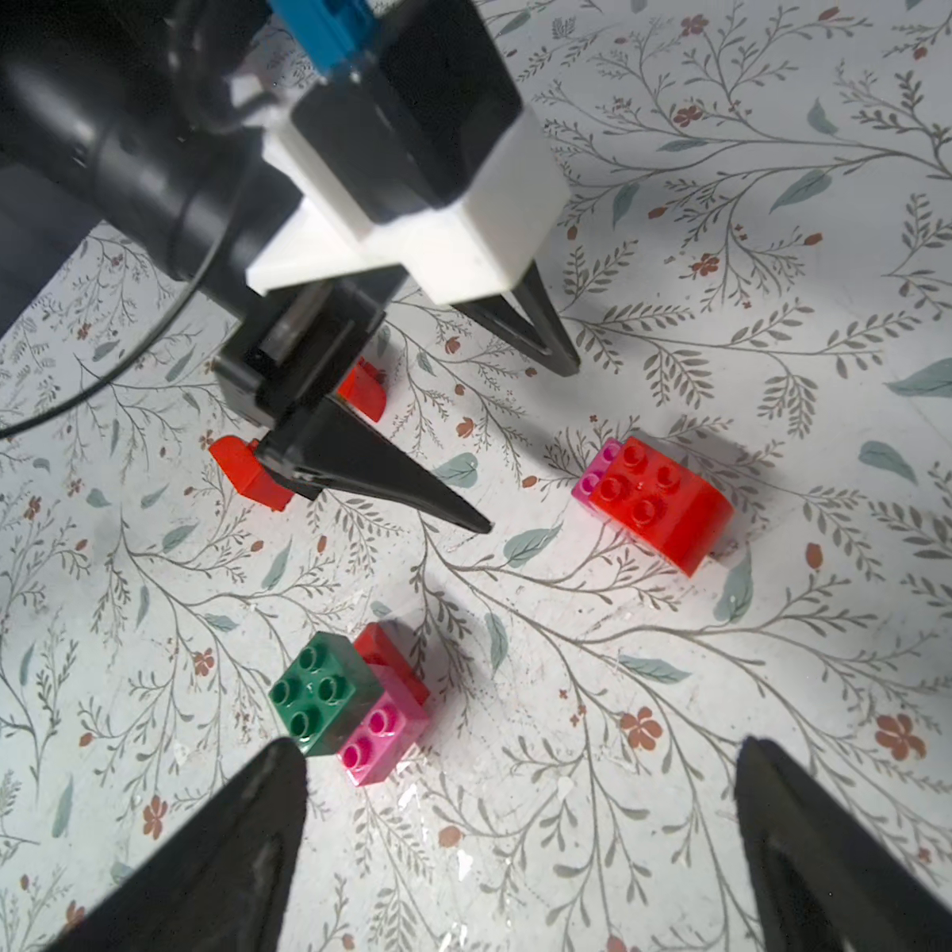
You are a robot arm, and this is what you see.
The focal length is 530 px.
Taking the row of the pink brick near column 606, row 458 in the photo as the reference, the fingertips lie below it.
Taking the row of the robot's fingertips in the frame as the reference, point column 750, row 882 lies below it.
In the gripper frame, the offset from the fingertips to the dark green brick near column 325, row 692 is 8cm left, 8cm down and 9cm forward.
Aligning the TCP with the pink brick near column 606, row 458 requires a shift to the right.
